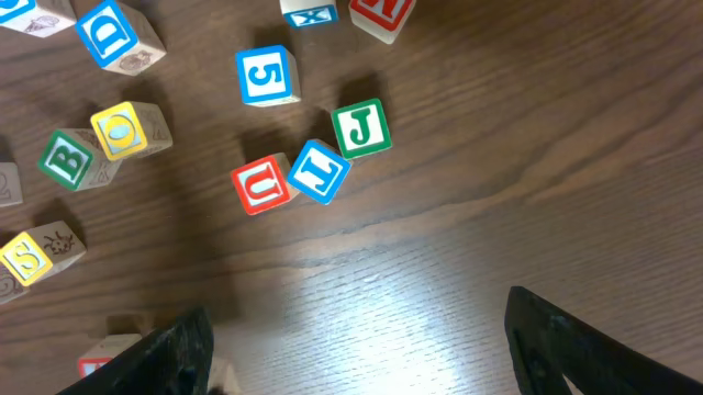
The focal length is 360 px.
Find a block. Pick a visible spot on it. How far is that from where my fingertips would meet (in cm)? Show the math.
Where the fingertips would meet: pixel (347, 326), depth ~ 9.5 cm
Block: pixel (123, 43), depth ~ 20.9 cm
Ahead = object depth - fingertip depth = 20.9 - 9.5 = 11.4 cm
Right of the fingertips ~ -13.3 cm
Down from the fingertips ~ -12.5 cm
Distance = sqrt(ahead**2 + right**2 + down**2) = sqrt(11.4**2 + (-13.3)**2 + (-12.5)**2) = 21.5 cm
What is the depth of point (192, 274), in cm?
26.6
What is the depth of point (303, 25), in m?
0.230
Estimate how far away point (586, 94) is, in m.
0.227
